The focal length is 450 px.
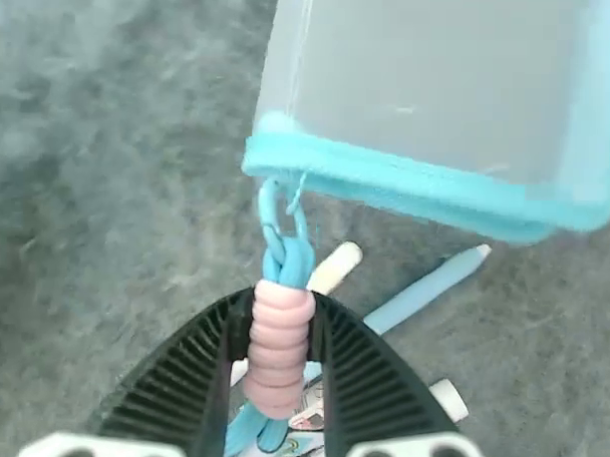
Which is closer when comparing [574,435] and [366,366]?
[366,366]

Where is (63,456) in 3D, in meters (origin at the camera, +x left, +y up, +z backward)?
(0.039, -0.037, -0.072)

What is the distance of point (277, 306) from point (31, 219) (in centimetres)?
15.0

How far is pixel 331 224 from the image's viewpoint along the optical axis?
22.2cm

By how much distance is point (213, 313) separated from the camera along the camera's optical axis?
11.7 centimetres

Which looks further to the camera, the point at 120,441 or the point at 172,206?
the point at 172,206

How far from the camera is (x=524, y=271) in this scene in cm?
23.7

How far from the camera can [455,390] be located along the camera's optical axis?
247 mm

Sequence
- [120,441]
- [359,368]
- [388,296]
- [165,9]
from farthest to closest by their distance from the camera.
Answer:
[388,296]
[165,9]
[359,368]
[120,441]

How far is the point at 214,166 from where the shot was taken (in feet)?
0.691

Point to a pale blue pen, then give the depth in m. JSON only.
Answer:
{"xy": [426, 284], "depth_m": 0.226}

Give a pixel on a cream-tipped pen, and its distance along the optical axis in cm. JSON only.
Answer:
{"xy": [337, 263], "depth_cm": 21.8}

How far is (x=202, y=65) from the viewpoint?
0.201 m

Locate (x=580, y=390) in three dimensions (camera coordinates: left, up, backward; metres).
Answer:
(-0.152, -0.090, -0.255)

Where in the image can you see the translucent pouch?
(419, 81)

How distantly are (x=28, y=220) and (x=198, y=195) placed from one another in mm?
78

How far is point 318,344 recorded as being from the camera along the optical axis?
11.9cm

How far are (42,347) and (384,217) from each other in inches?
7.02

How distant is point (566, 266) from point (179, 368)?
0.216 metres

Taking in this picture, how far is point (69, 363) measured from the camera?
0.223 meters

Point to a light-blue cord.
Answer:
(281, 242)
